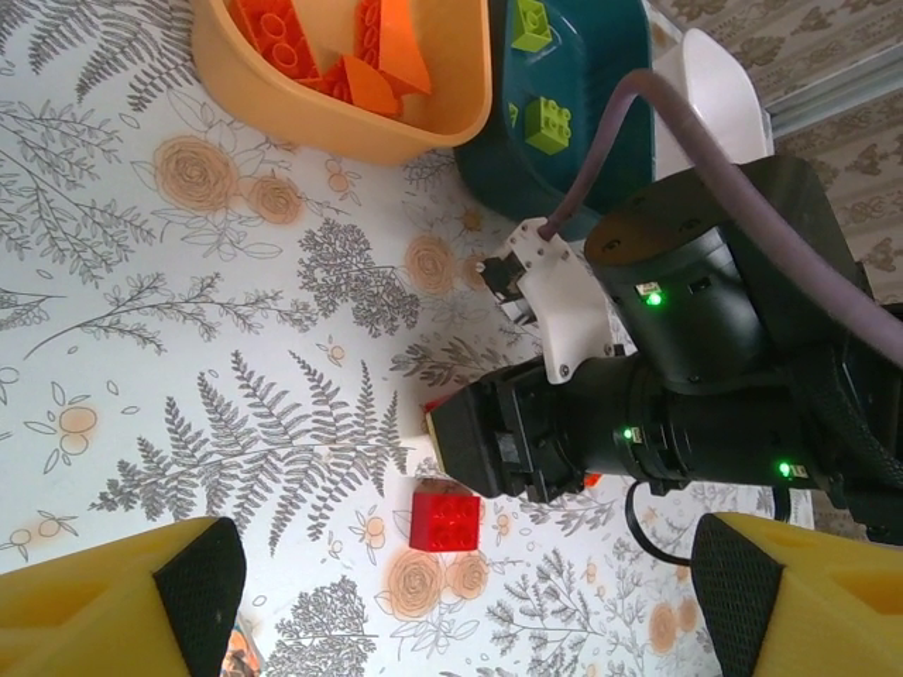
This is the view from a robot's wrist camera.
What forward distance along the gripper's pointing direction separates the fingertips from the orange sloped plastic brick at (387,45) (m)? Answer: 0.295 m or so.
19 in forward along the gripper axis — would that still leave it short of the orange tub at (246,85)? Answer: no
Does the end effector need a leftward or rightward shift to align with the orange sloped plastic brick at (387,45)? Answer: For the orange sloped plastic brick at (387,45), it's left.
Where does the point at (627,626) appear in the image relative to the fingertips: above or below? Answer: The point at (627,626) appears below the fingertips in the image.
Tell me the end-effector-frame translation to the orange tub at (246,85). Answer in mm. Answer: In the end effector's own frame, reaching the orange tub at (246,85) takes a move of 101 mm to the left, 67 mm up and 212 mm forward.
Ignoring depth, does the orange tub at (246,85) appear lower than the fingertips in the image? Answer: No.
